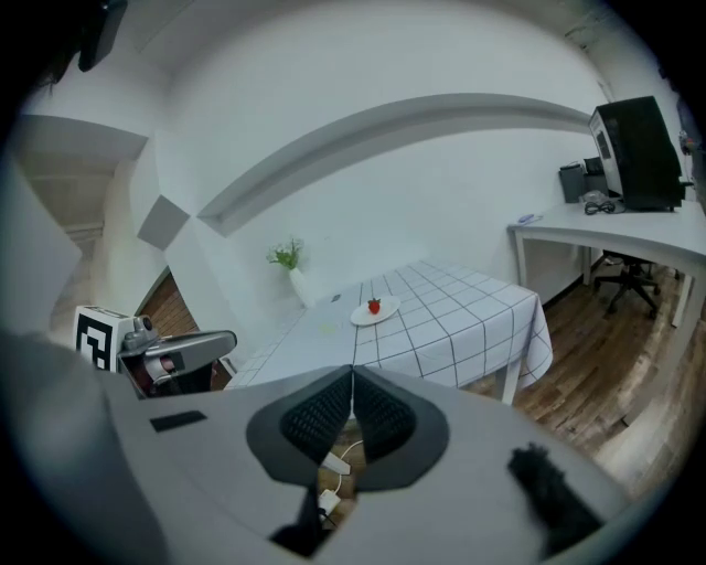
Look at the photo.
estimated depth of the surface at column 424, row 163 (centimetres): 67.4
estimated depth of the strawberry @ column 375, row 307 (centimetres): 45.9
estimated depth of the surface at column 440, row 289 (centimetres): 43.3
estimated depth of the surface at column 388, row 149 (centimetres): 66.7
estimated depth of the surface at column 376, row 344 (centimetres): 33.0
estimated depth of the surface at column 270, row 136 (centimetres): 54.2
